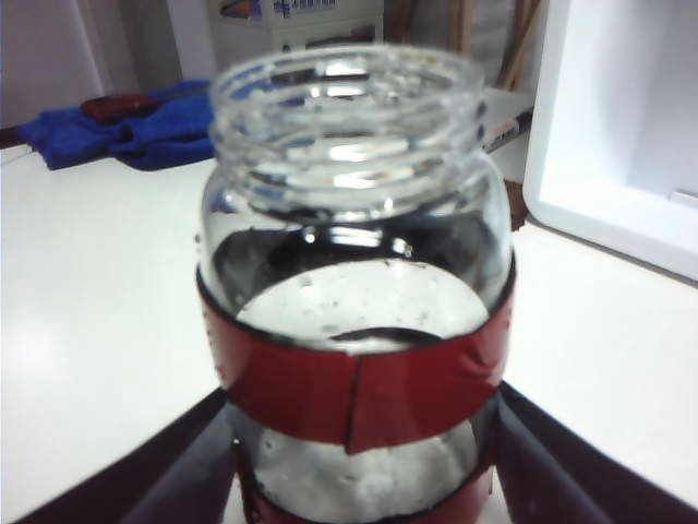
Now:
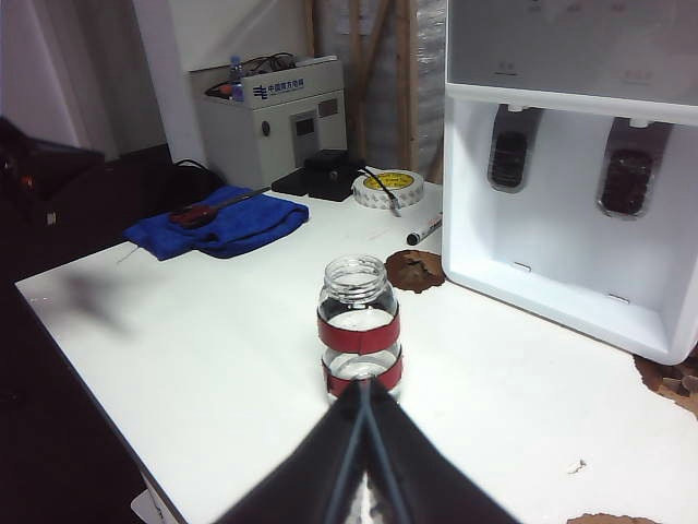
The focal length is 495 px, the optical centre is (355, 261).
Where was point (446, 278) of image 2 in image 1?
[529, 219]
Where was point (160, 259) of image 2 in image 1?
[52, 167]
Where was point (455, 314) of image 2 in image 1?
[553, 289]
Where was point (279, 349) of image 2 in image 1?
[168, 339]
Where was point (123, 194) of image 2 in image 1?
hidden
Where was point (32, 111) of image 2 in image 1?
[48, 40]
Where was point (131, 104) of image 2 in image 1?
[154, 37]
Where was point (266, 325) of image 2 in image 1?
[164, 285]
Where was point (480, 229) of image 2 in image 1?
[613, 118]
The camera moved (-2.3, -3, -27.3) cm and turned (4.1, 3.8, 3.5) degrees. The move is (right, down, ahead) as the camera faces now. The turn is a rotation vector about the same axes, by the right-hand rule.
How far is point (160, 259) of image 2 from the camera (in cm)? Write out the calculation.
In image 1: (52, 167)
Lens distortion: small
Without the rotation = (52, 167) rotated by (-4.1, -3.8, -3.5) degrees = (4, 220)
Parallax in x = 4 - 160 = -156 px
Pixels from centre = 4 - 355 = -351 px
Depth = (focal length × move right - pixels from centre × move ahead) / parallax = (495 × (-2.3) - (-351) × (-27.3)) / (-156) = (-1138.5 - 9582.3) / (-156) = -10720.8 / (-156) = 68.7 cm
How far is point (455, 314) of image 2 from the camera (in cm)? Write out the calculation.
In image 1: (553, 289)
Lens distortion: small
Without the rotation = (553, 289) rotated by (-4.1, -3.8, -3.5) degrees = (519, 313)
Parallax in x = 519 - 455 = 64 px
Pixels from centre = 519 - 355 = 164 px
Depth = (focal length × move right - pixels from centre × move ahead) / parallax = (495 × (-2.3) - 164 × (-27.3)) / 64 = (-1138.5 - (-4477.2)) / 64 = 3338.7 / 64 = 52.2 cm
